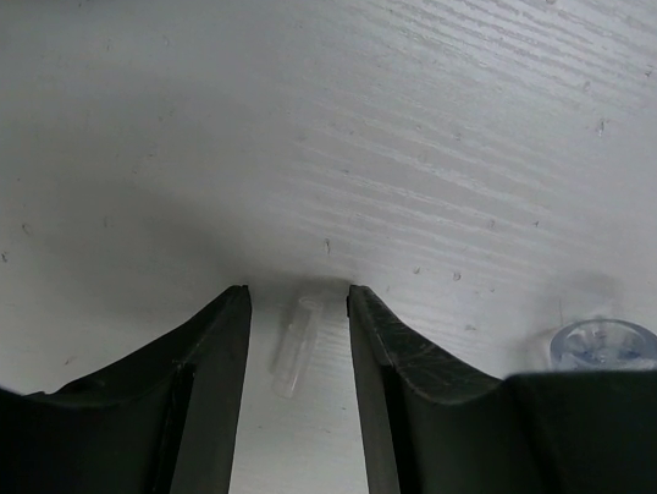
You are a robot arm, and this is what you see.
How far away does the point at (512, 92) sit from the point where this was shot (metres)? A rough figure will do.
Looking through the camera, the point at (512, 92) is about 0.14 m away.
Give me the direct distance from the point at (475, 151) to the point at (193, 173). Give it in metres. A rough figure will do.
The estimated distance from the point at (193, 173) to the point at (475, 151) is 0.08 m.
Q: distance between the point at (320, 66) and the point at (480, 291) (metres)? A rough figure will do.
Measured in 3D, the distance from the point at (320, 66) to the point at (480, 291) is 0.09 m.
